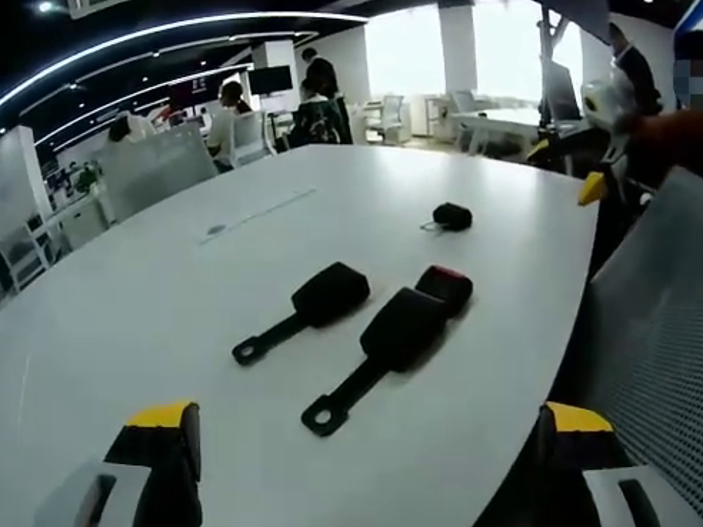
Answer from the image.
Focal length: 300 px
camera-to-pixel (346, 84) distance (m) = 4.83
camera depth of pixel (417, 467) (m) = 0.17
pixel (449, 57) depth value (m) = 3.49
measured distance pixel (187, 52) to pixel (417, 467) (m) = 6.53
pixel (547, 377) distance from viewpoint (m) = 0.20
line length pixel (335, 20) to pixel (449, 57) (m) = 2.42
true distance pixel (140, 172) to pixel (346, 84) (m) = 4.92
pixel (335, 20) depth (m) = 4.26
